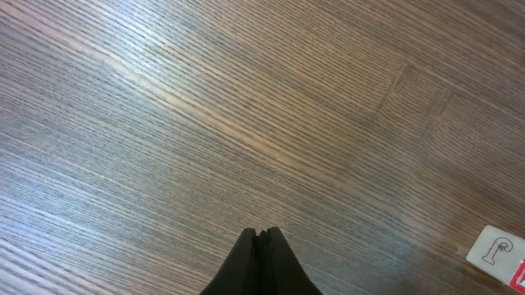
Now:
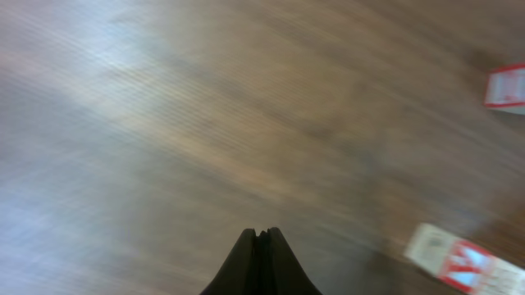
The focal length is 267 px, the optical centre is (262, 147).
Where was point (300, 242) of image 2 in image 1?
[336, 232]
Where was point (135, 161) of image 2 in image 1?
[173, 140]
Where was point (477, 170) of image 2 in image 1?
out of view
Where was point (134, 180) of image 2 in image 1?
[172, 159]
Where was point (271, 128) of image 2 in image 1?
[312, 111]
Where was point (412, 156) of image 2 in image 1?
[461, 147]
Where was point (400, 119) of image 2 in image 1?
[451, 107]
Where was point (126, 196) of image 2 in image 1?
[163, 174]
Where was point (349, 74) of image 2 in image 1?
[396, 57]
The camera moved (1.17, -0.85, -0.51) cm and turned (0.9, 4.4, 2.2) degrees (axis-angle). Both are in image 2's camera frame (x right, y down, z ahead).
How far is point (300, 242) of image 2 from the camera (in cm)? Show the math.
Match in image 1: (336, 232)
Lens distortion: small
Corrected for the turn = (336, 232) rotated by (-0.9, -4.4, -2.2) degrees = (318, 233)
Parallax in x = 318 − 300 = 18 px
Pixels from centre = 318 − 262 = 56 px
Depth = (focal length × move right − pixels from centre × move ahead) / parallax = (267 × 1.17 − 56 × (-0.51)) / 18 = (312.39 − (-28.56)) / 18 = 340.95 / 18 = 18.9 cm
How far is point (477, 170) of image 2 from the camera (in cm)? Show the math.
Match in image 1: out of view, so can't triangulate
Depth ≈ 20.3 cm
